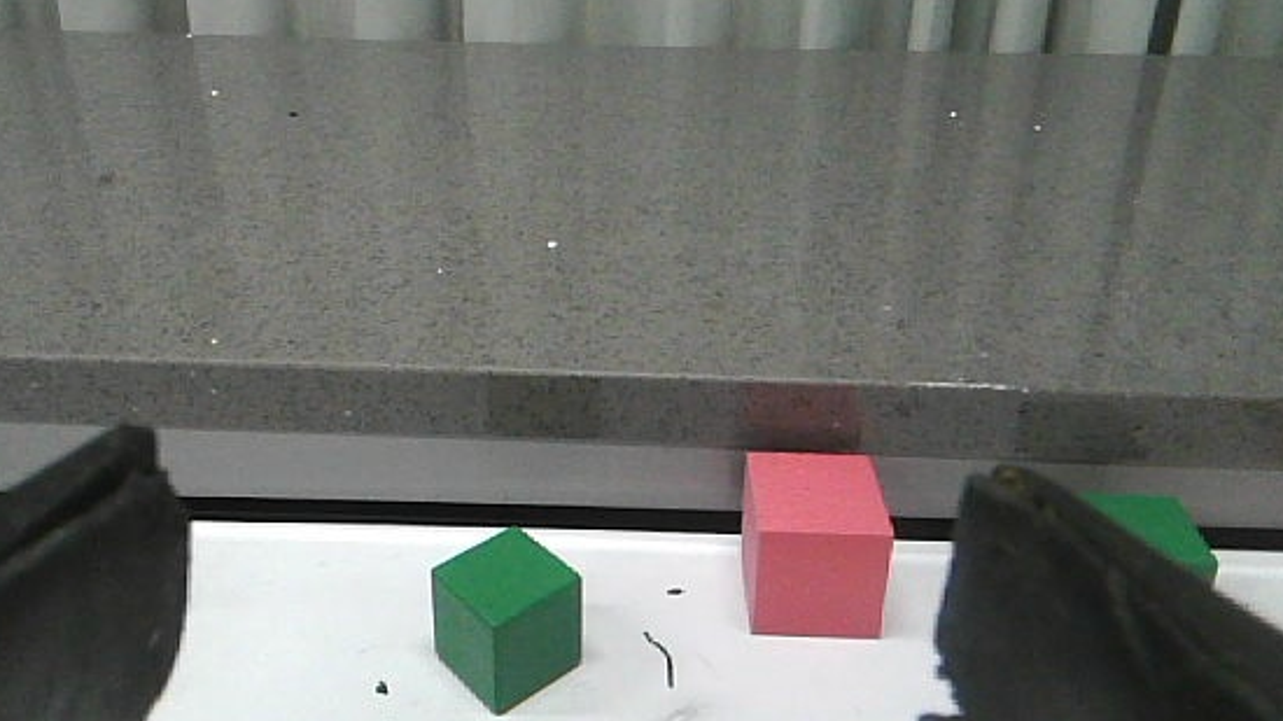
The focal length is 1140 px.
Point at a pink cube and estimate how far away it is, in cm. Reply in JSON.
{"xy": [815, 521], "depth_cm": 51.1}
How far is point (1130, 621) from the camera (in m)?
0.077
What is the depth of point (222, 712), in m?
0.489
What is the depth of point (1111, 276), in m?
0.662
